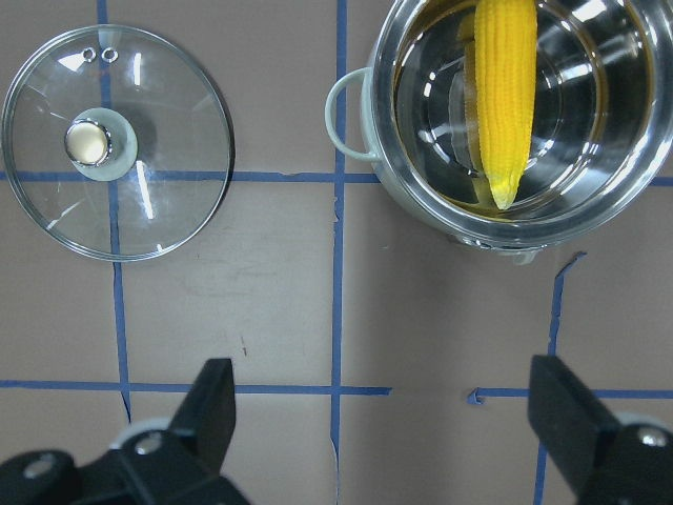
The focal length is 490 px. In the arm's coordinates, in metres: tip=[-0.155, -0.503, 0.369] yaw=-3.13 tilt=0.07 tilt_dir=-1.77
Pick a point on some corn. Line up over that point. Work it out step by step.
Corn: at (506, 23)
Spot straight below the gripper: (359, 238)
Offset right in the picture ≈ 0.119 m
Offset up in the picture ≈ 0.184 m
Picture right, in the arm's axes = (cos(yaw), sin(yaw)) = (cos(-3.13), sin(-3.13)) = (-1.000, -0.012)
Picture up, in the arm's axes = (-sin(yaw), cos(yaw)) = (0.012, -1.000)
Move = offset right × picture right + offset up × picture up = 0.119 × (-1.000, -0.012) + 0.184 × (0.012, -1.000) = (-0.117, -0.185) m
New position = tip + move = (-0.155, -0.503) + (-0.117, -0.185) = (-0.272, -0.688) m
Length of the move = √((-0.117)² + (-0.185)²) = 0.219 m
Already lined up (within 0.02 m)? 0.219 ≥ 0.02, so no
